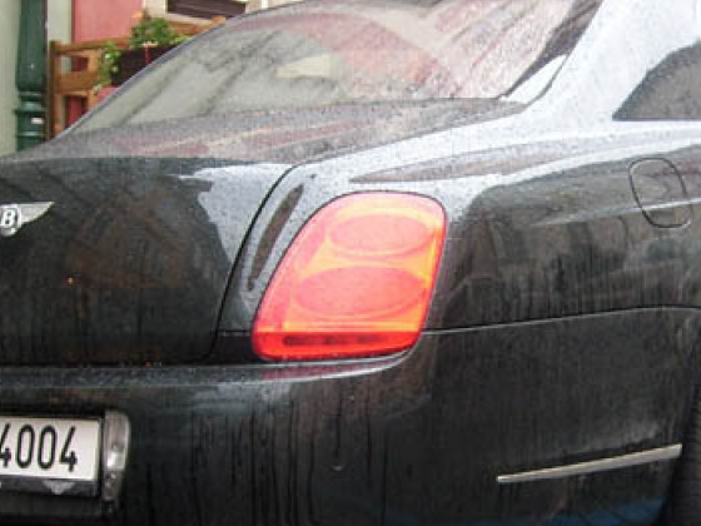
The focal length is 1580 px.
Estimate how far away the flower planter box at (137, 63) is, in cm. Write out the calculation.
Opposite edges: (113, 86), (176, 43)
True span ≈ 40.4 cm
Span in pixels = √((176 − 113)² + (86 − 43)²) = 76 px
Distance from the camera = focal length × true span ÷ span in pixels = 1580 × 40.4 ÷ 76 = 839.9 cm
